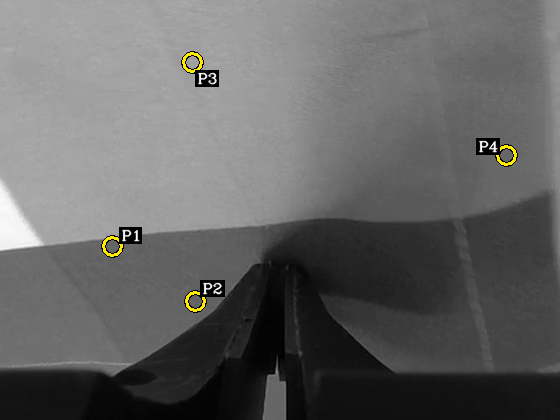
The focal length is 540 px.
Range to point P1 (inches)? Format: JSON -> {"result_in": 6.3}
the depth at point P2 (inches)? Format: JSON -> {"result_in": 6.5}
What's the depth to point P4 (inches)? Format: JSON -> {"result_in": 4.3}
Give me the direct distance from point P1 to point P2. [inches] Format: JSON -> {"result_in": 1.1}
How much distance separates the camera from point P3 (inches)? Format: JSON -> {"result_in": 4.5}
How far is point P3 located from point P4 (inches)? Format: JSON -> {"result_in": 2.7}
